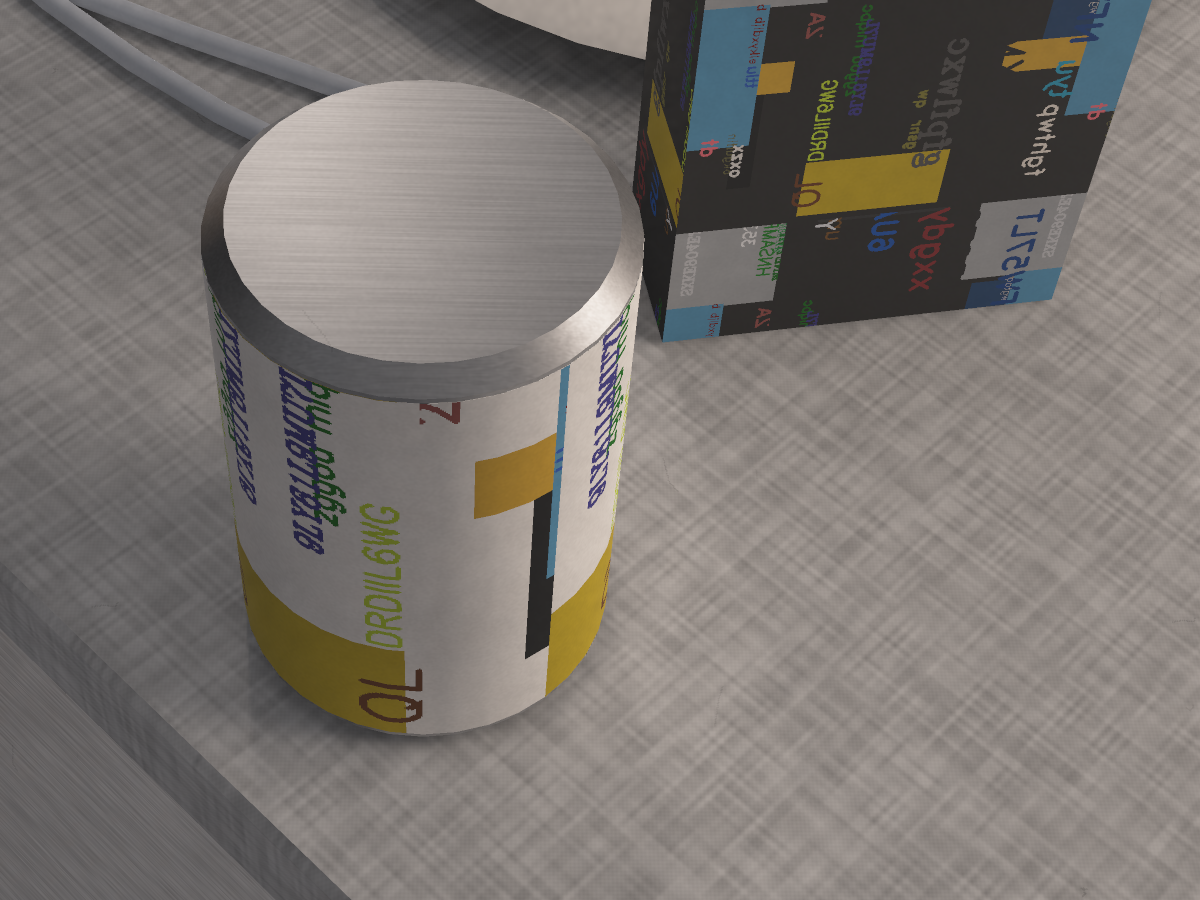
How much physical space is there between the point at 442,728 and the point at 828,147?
0.478 feet

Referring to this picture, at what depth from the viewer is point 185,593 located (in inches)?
16.94

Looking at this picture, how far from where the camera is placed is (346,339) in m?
0.330

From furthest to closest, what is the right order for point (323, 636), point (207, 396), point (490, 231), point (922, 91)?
point (207, 396) > point (922, 91) > point (323, 636) > point (490, 231)

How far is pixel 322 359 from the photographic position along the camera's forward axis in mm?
329

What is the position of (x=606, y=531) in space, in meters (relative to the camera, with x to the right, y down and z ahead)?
(0.001, 0.015, 0.396)

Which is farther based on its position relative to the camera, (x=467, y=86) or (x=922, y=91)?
(x=922, y=91)

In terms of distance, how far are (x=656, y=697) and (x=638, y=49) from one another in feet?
0.591

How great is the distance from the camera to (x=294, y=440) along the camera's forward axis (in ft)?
1.133

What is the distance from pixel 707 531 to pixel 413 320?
0.132 m

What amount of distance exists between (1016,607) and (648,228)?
12.0 cm

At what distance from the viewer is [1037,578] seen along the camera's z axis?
1.462 feet

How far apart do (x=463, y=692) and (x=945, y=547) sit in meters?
0.115

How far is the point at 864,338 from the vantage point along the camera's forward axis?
19.12 inches

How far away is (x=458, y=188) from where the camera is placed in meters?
0.352

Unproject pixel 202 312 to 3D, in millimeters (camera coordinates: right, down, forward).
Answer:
(-91, -31, 478)

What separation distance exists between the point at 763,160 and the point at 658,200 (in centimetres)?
3.4

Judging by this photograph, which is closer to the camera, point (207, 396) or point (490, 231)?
point (490, 231)

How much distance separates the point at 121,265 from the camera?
486mm

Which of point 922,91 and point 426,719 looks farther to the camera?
point 922,91

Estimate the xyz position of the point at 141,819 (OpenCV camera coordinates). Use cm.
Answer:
(-28.9, 23.3, 132.0)

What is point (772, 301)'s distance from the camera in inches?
18.75

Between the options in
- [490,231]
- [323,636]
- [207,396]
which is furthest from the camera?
[207,396]
